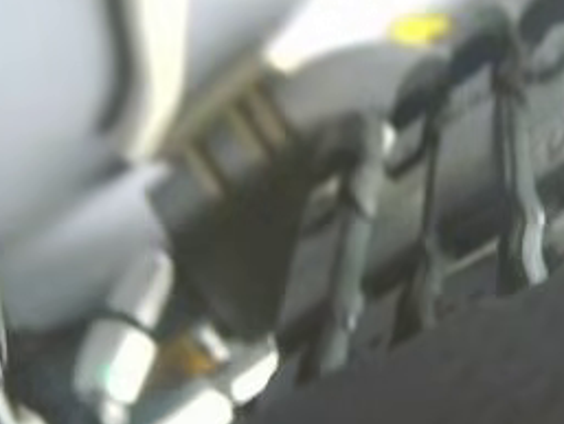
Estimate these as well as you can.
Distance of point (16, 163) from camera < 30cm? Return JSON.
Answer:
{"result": false}
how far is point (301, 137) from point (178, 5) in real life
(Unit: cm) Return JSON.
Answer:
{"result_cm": 11.8}
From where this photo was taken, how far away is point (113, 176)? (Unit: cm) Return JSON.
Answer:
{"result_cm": 46.1}
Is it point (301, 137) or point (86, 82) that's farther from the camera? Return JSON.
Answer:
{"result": "point (301, 137)"}
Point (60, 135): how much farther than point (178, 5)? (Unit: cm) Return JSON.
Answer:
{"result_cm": 6.9}
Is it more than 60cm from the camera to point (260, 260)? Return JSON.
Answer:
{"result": false}
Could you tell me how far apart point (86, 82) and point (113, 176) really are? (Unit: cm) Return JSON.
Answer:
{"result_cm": 12.8}
